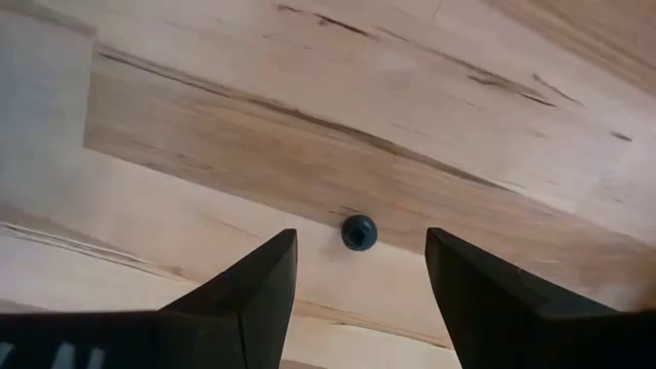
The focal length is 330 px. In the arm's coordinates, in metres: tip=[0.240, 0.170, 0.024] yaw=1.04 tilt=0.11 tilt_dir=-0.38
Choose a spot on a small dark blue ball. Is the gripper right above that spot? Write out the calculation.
Small dark blue ball: at (359, 234)
Spot straight below the gripper: (357, 190)
Error right in the picture ≈ 0.001 m
Error up in the picture ≈ -0.018 m
Picture right, in the arm's axes = (cos(yaw), sin(yaw)) = (cos(1.04), sin(1.04)) = (0.506, 0.862)
Picture up, in the arm's axes = (-sin(yaw), cos(yaw)) = (-0.862, 0.506)
Move = error right · picture right + error up · picture up = 0.001 · (0.506, 0.862) + (-0.018) · (-0.862, 0.506) = (0.016, -0.008) m
Target = tip + move = (0.240, 0.170) + (0.016, -0.008) = (0.256, 0.162) m
Length of the move = √(0.016² + (-0.008)²) = 0.018 m
Lined up (within 0.02 m)? 0.018 < 0.02, so yes
